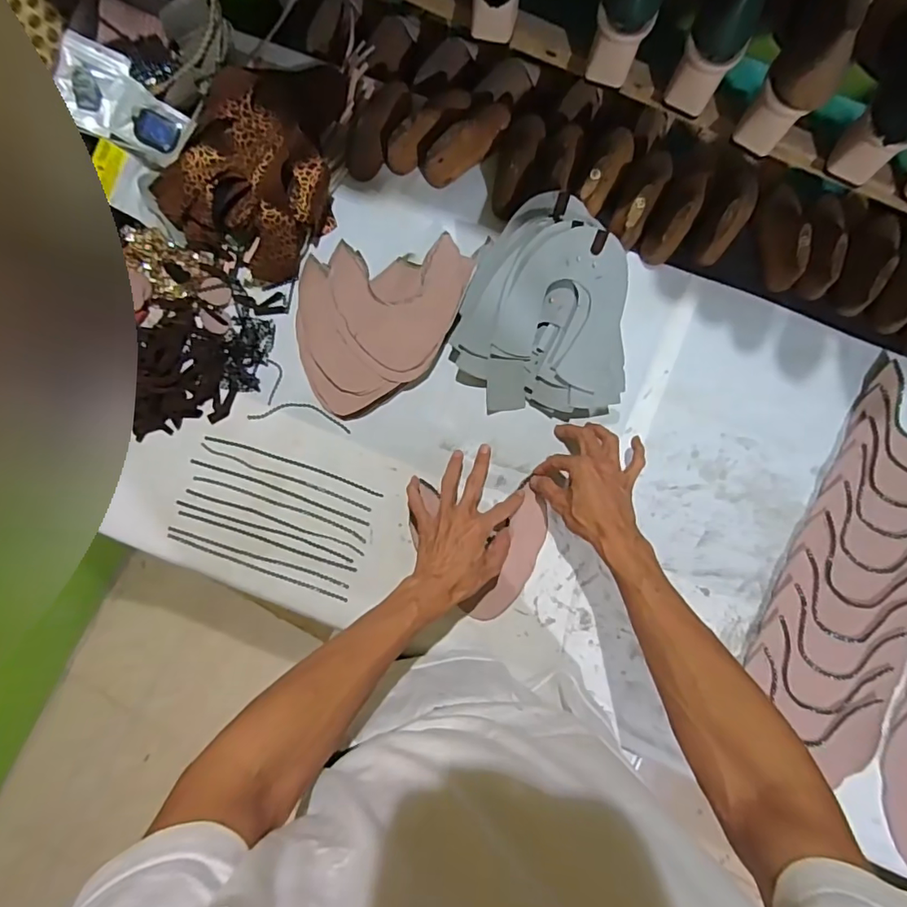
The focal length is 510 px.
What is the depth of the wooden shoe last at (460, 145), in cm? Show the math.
Opposite edges: (422, 175), (510, 109)
True size: about 14.0 cm
Apparent size = sqrt((510 - 422)^2 + (175 - 109)^2) = 110 px
Depth = focal length * true size / apparent size = 510 * 14.0 / 110 = 64.9 cm
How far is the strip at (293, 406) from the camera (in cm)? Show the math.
Opposite edges: (248, 414), (350, 430)
True size: about 13.2 cm
Apparent size = sqrt((350 - 248)^2 + (430 - 414)^2) = 103 px
Depth = focal length * true size / apparent size = 510 * 13.2 / 103 = 65.4 cm
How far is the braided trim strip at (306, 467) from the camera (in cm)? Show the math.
Opposite edges: (207, 436), (381, 493)
True size: about 23.2 cm
Apparent size = sqrt((381 - 207)^2 + (493 - 436)^2) = 183 px
Depth = focal length * true size / apparent size = 510 * 23.2 / 183 = 64.7 cm
